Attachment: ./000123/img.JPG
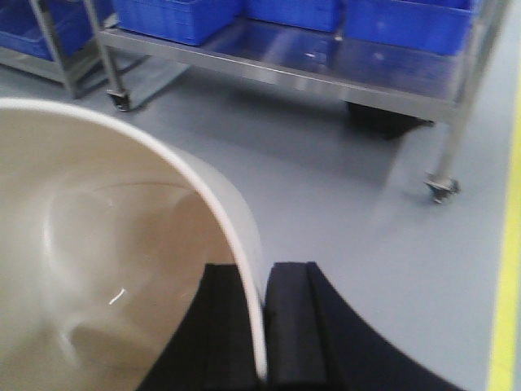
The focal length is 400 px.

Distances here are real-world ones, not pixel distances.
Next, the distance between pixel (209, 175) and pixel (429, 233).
Around 51.9 inches.
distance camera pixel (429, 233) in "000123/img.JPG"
Around 51.5 inches.
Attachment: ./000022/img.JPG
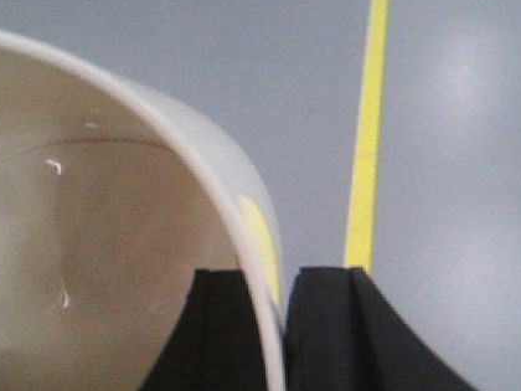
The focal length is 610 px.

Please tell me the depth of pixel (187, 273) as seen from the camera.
Around 8.2 inches.
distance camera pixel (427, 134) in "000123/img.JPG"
Around 65.9 inches.
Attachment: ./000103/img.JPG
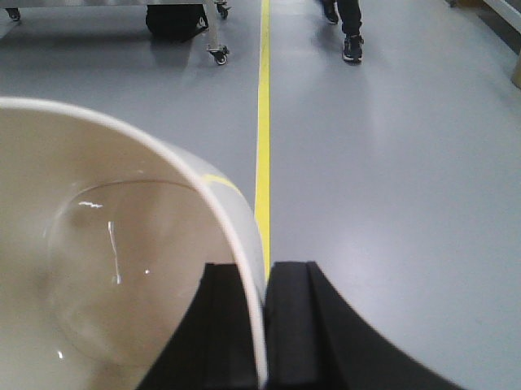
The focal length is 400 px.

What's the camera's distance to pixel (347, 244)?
Around 52.5 inches.
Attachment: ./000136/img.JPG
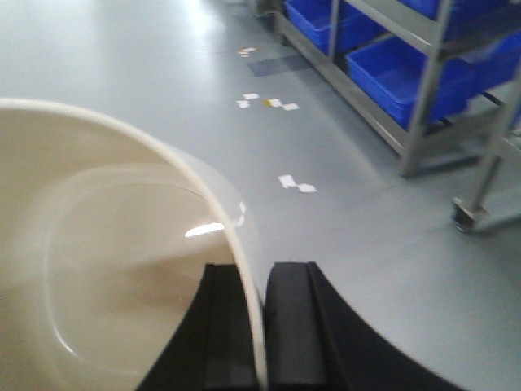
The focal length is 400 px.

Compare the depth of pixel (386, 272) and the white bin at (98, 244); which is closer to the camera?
The white bin at (98, 244).
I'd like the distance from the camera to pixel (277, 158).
Around 64.0 inches.
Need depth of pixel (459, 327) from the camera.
Around 43.3 inches.
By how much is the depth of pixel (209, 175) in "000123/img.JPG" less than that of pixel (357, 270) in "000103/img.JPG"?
44.4 inches.
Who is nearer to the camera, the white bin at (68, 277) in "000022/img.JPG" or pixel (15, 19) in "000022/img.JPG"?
The white bin at (68, 277) in "000022/img.JPG".
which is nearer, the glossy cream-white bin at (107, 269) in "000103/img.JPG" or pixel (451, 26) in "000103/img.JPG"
The glossy cream-white bin at (107, 269) in "000103/img.JPG".
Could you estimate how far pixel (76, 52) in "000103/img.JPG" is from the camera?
Around 92.6 inches.
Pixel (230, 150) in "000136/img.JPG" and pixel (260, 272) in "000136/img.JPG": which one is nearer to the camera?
Pixel (260, 272) in "000136/img.JPG".
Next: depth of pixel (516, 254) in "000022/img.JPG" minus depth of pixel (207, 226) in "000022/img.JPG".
Around 43.5 inches.
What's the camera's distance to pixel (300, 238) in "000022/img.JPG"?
Around 53.8 inches.
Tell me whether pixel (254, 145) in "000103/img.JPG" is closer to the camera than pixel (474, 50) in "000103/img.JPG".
Yes.
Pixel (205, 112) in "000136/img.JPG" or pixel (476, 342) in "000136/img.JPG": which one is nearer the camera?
Pixel (476, 342) in "000136/img.JPG".
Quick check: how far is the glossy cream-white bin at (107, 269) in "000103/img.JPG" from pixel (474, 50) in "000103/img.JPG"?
Around 103.2 inches.
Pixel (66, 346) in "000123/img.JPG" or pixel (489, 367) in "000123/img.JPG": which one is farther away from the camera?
Pixel (489, 367) in "000123/img.JPG".
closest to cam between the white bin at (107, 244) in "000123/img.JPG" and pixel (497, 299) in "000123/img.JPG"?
The white bin at (107, 244) in "000123/img.JPG".
